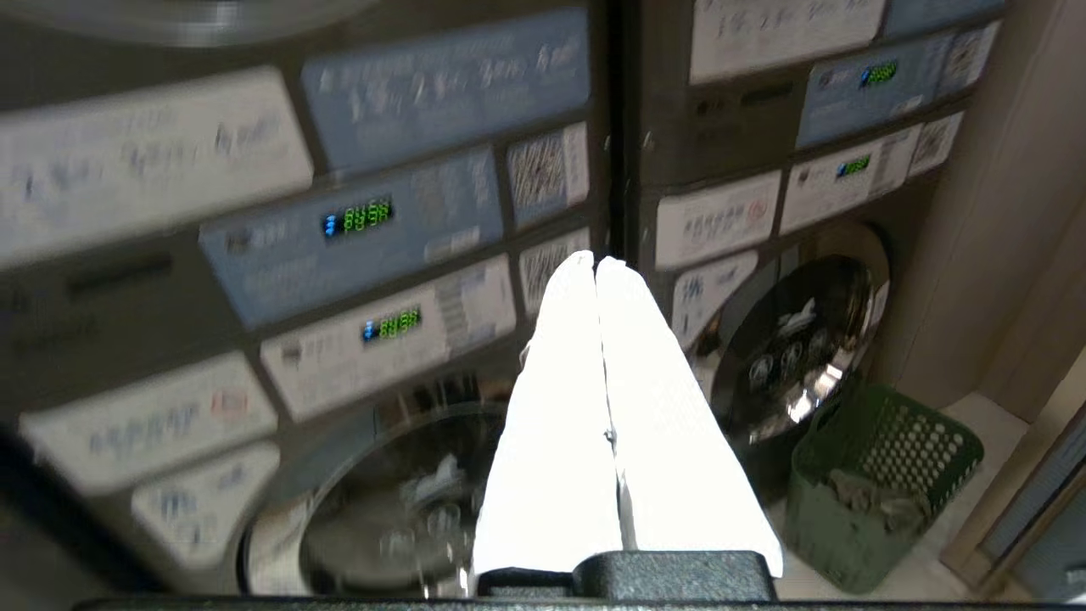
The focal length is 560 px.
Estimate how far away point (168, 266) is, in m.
0.467
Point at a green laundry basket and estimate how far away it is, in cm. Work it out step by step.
Position in the image: (880, 438)
Opposite edges: (803, 559), (924, 406)
Span in pixels = √((924 - 803)² + (559 - 406)²) = 195 px
Actual span ≈ 45.1 cm
Distance = focal length × actual span / span in pixels = 560 × 45.1 / 195 = 129.5 cm
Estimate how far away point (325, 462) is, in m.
0.679
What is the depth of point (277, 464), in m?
0.638
